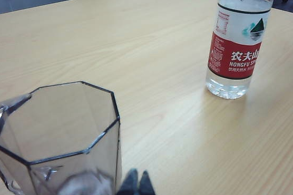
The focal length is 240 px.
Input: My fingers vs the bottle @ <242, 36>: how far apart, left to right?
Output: 4.1 inches right
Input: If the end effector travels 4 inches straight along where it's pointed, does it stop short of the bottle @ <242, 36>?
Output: yes
